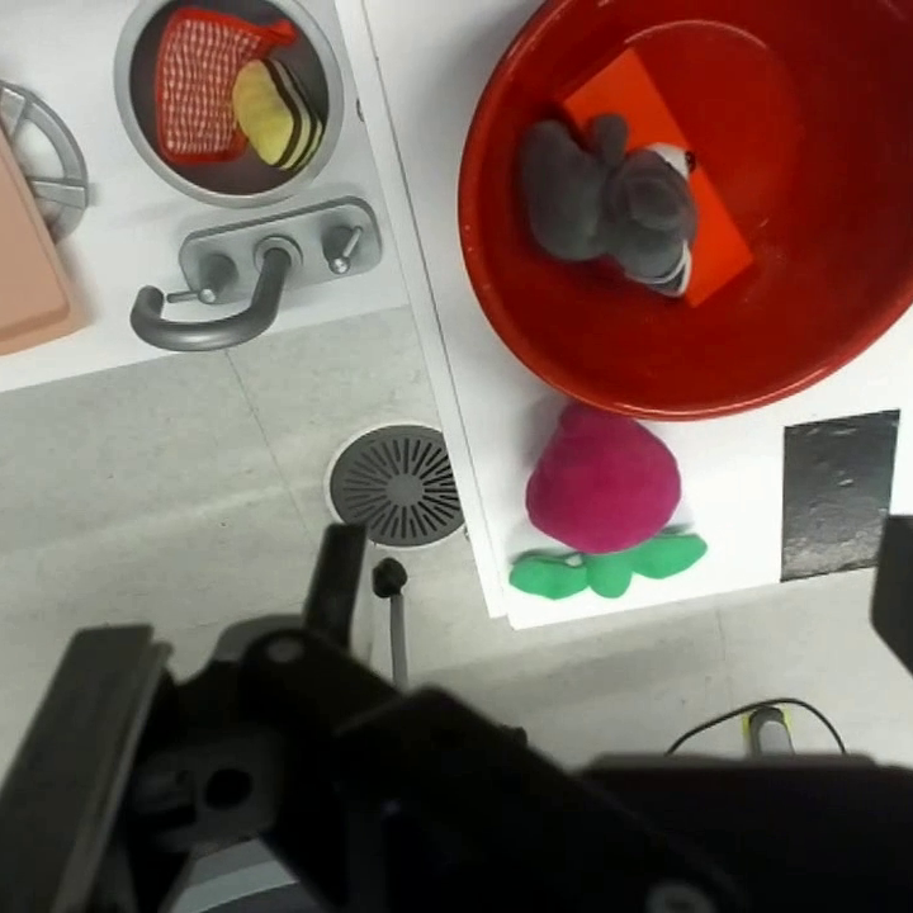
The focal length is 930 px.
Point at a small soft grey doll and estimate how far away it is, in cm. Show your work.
Position in the image: (610, 204)
Opposite edges: (520, 165), (697, 223)
Size in pixels = √((697 - 520)² + (223 - 165)²) = 186 px
Physical size ≈ 6.3 cm
Distance from the camera = focal length · physical size / size in pixels = 930 · 6.3 / 186 = 31.5 cm
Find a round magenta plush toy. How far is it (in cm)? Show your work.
Position in the image: (605, 483)
Opposite edges: (543, 455), (671, 517)
Size in pixels = √((671 - 543)² + (517 - 455)²) = 142 px
Physical size ≈ 5.8 cm
Distance from the camera = focal length · physical size / size in pixels = 930 · 5.8 / 142 = 38.0 cm
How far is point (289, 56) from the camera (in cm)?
67.8
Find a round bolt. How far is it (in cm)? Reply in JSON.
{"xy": [284, 651], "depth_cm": 11.4}
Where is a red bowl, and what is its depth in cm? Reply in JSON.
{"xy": [819, 90], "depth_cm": 31.3}
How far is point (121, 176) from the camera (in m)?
0.700
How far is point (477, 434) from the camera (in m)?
0.389
